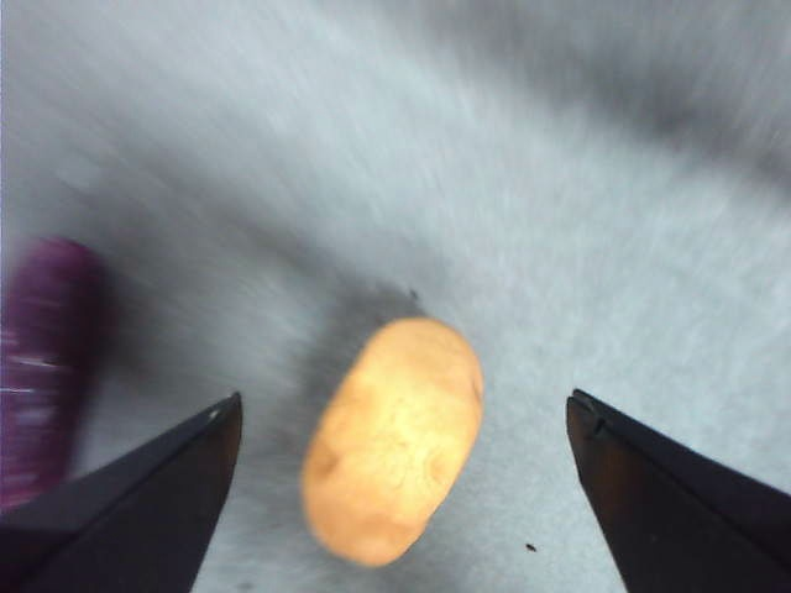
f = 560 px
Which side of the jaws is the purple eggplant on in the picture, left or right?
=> left
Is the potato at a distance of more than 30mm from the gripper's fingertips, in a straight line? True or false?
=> true
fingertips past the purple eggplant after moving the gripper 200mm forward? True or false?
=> true
